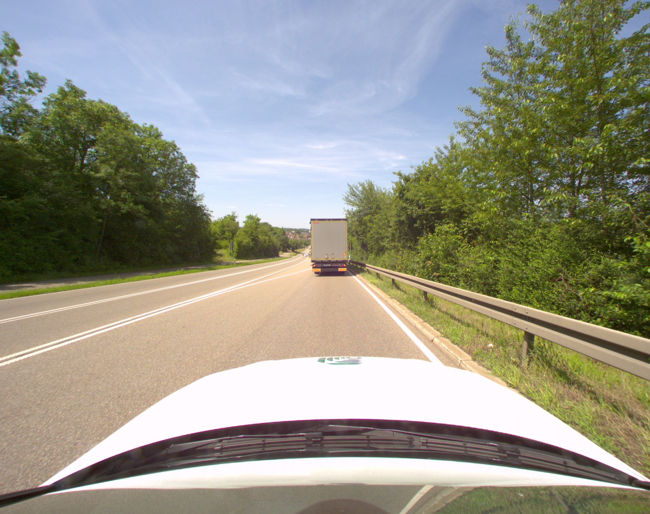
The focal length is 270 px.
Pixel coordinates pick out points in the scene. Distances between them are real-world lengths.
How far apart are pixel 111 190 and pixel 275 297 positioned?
23.5m

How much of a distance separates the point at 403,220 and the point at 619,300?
12410 mm

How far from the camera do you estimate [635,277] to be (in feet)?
15.4

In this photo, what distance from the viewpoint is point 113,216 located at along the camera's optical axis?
2663 centimetres

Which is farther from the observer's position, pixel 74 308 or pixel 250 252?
pixel 250 252

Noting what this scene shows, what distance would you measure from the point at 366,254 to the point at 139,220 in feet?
82.8

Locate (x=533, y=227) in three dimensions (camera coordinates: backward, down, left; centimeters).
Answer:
(-657, -74, -523)

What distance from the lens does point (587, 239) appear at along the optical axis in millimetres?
5438

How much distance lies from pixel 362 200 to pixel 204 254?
3000 centimetres

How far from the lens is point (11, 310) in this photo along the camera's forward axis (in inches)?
323

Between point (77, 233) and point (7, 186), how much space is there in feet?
16.4

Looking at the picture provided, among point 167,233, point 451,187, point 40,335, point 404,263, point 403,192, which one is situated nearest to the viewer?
point 40,335

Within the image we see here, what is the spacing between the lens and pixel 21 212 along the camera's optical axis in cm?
1808

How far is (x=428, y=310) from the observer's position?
6604mm

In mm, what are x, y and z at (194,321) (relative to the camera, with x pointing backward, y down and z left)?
(-6510, 1476, 3030)

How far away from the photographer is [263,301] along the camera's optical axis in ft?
29.0

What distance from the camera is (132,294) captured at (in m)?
11.2

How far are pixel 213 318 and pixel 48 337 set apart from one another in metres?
2.84

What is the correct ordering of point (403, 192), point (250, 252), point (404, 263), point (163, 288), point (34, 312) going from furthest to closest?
point (250, 252), point (404, 263), point (403, 192), point (163, 288), point (34, 312)

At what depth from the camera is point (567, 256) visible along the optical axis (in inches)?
213

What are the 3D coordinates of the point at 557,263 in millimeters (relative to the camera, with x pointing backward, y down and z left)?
(-5642, 141, -5014)

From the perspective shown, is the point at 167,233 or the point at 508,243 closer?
the point at 508,243

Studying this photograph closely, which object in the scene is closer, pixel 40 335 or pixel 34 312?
pixel 40 335
